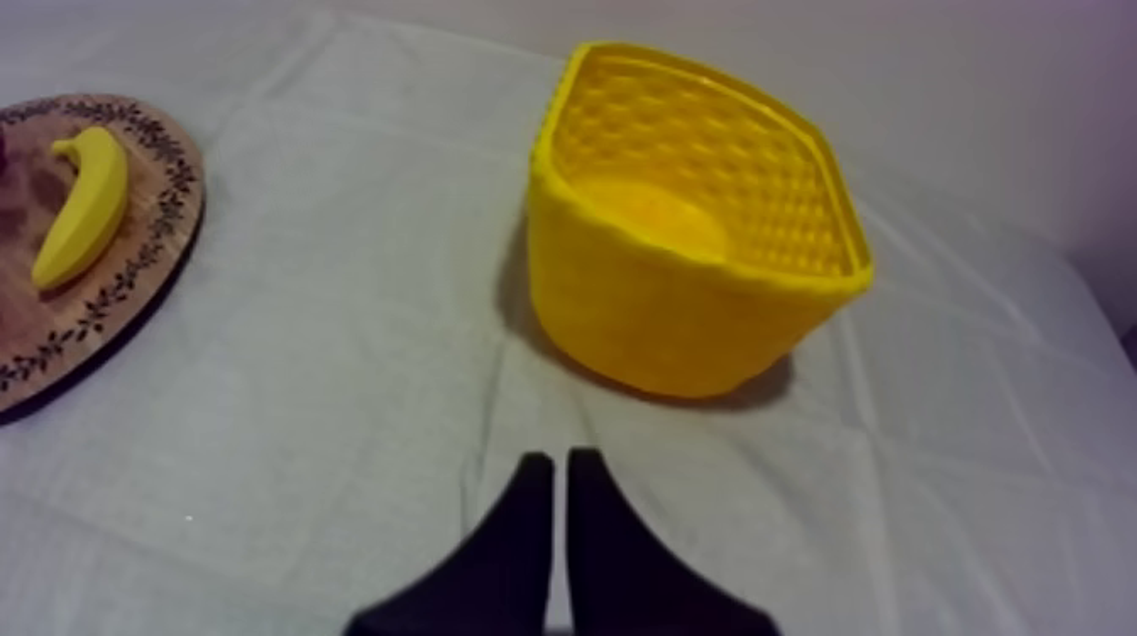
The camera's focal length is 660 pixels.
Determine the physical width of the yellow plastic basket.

Something like 16.2cm.

